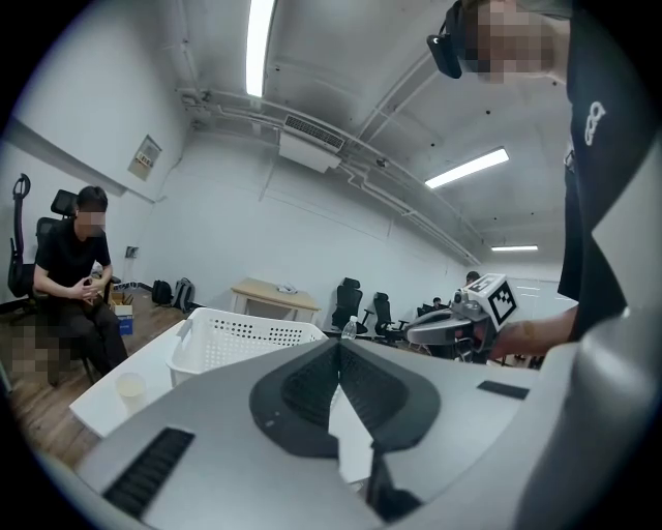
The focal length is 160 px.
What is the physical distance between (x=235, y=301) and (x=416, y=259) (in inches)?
150.72

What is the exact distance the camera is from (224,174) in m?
2.122

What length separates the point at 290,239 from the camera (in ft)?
8.499

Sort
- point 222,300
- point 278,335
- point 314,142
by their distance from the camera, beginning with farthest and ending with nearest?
point 222,300, point 314,142, point 278,335

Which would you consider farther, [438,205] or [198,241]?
[438,205]

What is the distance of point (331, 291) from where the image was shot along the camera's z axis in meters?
2.879

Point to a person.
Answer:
[73, 280]

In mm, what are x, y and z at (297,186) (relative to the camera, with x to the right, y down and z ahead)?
(-666, -1390, 2598)

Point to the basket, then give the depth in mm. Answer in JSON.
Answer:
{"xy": [242, 342], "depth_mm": 387}

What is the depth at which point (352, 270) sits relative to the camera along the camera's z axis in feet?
9.902

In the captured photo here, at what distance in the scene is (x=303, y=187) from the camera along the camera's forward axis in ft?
8.666

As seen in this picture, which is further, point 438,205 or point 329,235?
point 438,205

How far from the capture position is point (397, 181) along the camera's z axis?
2.707 m

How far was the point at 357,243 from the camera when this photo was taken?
304.7cm

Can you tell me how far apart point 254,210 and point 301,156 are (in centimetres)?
117.8

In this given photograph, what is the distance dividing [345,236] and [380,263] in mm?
959

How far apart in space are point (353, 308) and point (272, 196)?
2449 millimetres

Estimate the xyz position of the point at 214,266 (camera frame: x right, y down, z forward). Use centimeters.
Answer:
(-192.2, 4.0, 214.8)

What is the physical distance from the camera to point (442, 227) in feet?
11.975
